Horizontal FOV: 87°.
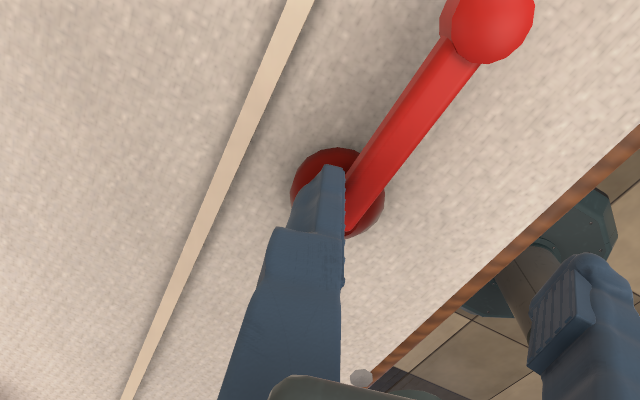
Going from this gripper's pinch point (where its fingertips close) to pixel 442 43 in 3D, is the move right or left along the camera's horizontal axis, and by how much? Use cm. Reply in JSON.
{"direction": "right", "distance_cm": 3.6}

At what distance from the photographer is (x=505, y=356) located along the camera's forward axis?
142.9 centimetres

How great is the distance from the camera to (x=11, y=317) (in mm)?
277

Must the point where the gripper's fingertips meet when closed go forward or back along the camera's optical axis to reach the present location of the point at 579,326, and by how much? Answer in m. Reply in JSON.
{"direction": "back", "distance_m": 0.048}

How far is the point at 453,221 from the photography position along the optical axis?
0.197 metres

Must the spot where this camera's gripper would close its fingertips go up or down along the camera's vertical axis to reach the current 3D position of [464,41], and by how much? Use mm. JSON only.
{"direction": "up", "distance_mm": 53}

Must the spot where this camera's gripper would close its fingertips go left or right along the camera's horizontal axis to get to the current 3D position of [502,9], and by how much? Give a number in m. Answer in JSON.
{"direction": "right", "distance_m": 0.049}

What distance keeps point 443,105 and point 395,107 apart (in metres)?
0.018

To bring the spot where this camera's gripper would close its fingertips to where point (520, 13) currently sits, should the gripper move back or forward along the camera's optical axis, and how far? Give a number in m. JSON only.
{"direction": "back", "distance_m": 0.046}

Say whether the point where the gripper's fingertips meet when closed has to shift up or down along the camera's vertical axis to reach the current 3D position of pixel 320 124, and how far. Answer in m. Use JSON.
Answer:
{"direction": "up", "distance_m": 0.039}

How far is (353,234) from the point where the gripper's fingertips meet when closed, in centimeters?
3.1

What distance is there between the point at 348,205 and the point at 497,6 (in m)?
0.089

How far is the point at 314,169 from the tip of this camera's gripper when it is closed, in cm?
2.7

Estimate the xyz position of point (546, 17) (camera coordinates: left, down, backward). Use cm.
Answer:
(-9.7, -7.8, -14.3)

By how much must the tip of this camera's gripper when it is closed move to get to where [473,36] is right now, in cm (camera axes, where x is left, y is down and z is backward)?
(-4.2, -5.3, 4.2)

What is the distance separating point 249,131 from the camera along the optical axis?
17.2cm

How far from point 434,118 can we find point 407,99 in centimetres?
1.3

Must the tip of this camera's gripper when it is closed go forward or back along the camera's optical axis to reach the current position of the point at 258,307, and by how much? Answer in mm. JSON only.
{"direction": "back", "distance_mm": 82}

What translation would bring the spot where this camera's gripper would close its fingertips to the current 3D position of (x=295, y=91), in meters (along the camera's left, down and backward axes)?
(0.020, -0.054, -0.017)

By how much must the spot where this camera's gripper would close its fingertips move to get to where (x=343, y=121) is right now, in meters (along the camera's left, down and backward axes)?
(-0.005, -0.040, -0.022)
